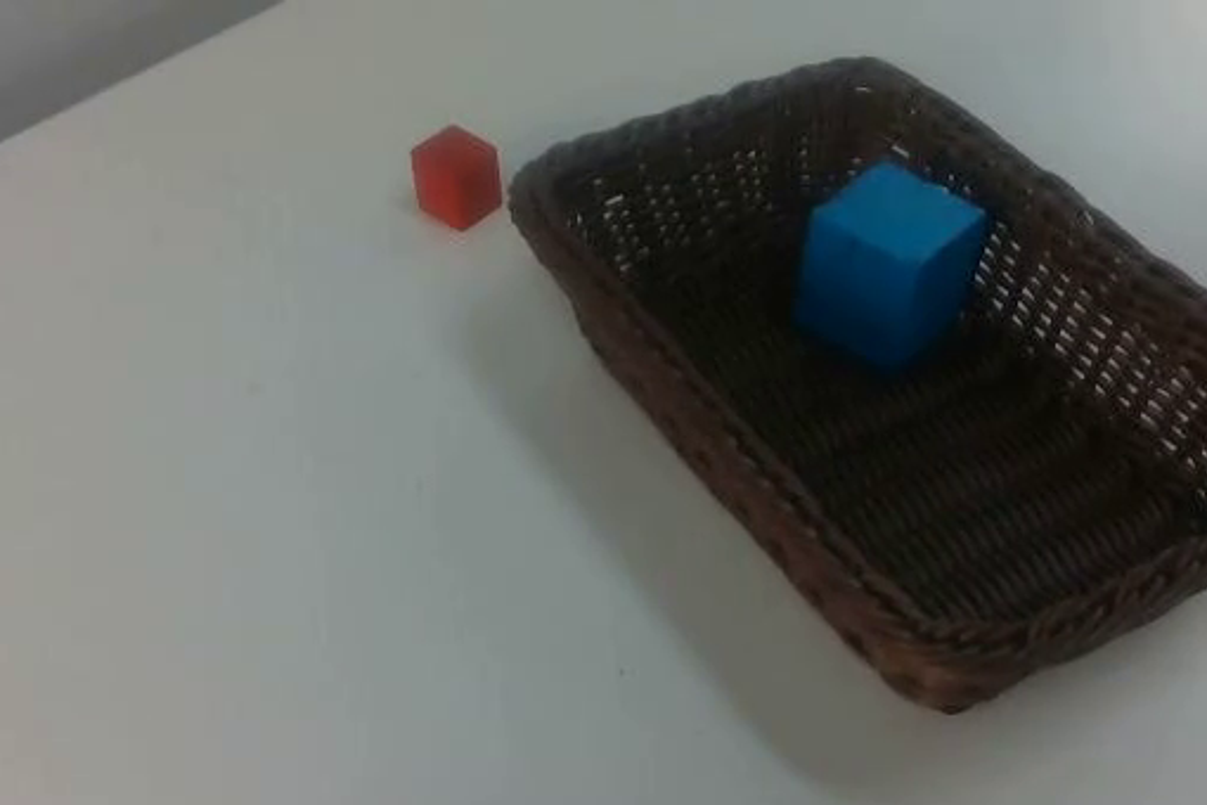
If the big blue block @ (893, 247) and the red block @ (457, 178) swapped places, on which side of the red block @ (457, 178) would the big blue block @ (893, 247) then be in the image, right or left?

left

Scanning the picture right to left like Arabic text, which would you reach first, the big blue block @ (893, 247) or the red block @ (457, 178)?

the big blue block

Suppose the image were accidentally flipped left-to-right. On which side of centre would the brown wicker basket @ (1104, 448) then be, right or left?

left

